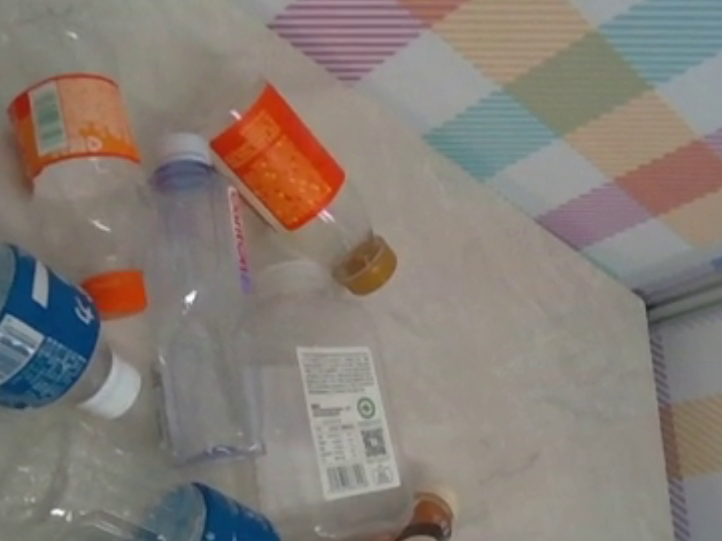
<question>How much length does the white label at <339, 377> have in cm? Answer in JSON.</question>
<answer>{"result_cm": 8.2}</answer>
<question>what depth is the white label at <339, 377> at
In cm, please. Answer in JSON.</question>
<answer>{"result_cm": 44.9}</answer>
